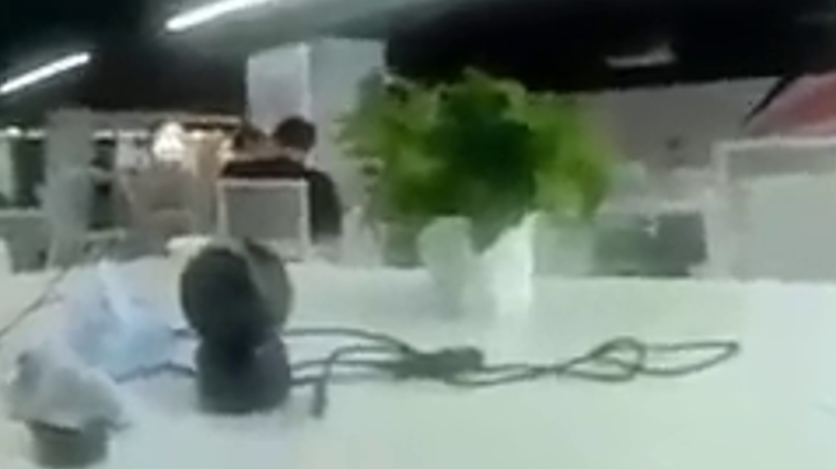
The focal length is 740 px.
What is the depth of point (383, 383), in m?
0.628
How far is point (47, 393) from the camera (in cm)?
48.4
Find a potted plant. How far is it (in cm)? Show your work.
Position in the image: (466, 159)
Opposite edges: (402, 237), (560, 98)
Size in pixels = sqrt((560 - 402)**2 + (237 - 98)**2) = 210 px
Physical size ~ 25.4 cm
Depth = focal length * physical size / size in pixels = 740 * 25.4 / 210 = 89.5 cm
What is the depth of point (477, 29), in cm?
521.6
